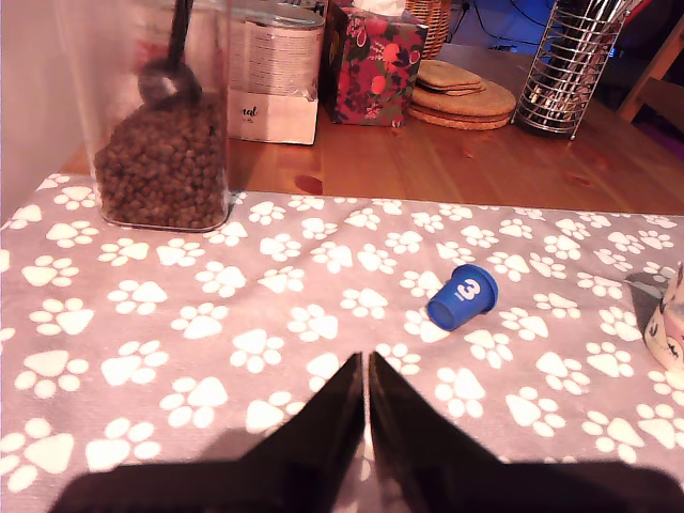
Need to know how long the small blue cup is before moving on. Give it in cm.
roughly 4.3 centimeters

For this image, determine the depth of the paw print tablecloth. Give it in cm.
roughly 25.1 centimeters

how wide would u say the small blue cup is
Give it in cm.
roughly 2.6 centimeters

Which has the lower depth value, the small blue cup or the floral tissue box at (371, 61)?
the small blue cup

